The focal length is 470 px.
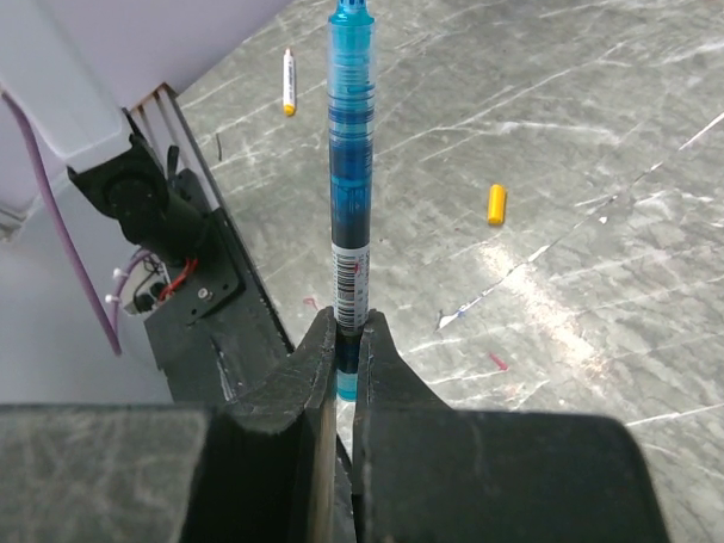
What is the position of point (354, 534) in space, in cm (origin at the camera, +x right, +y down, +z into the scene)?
(-0.1, 4.4, 7.8)

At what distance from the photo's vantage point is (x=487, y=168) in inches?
15.67

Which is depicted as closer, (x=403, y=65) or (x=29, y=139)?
(x=29, y=139)

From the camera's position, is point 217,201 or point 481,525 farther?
point 217,201

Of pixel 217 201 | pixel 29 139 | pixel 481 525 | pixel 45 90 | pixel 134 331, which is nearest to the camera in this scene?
pixel 481 525

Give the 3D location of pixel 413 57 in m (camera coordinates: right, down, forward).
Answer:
(0.054, -0.225, 0.488)

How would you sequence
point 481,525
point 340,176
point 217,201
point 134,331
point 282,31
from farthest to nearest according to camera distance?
1. point 282,31
2. point 217,201
3. point 134,331
4. point 340,176
5. point 481,525

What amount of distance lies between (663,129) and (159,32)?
0.60 m

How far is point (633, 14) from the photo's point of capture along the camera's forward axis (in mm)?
399

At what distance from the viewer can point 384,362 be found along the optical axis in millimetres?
99

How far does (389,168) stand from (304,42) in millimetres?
252

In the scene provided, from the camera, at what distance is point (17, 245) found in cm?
65.7

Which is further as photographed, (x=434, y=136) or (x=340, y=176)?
(x=434, y=136)

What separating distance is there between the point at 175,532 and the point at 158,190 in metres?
0.43

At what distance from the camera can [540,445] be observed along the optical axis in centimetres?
3.2

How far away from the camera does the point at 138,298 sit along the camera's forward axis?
0.50 metres

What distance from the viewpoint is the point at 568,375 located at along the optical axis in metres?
0.31

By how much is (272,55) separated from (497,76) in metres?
0.31

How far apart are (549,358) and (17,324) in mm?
612

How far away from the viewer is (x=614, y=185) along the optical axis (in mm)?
346

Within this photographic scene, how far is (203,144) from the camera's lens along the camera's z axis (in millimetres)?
579

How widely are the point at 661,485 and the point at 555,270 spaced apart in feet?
0.48

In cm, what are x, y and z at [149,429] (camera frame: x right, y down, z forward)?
(-1.5, 1.1, 3.3)
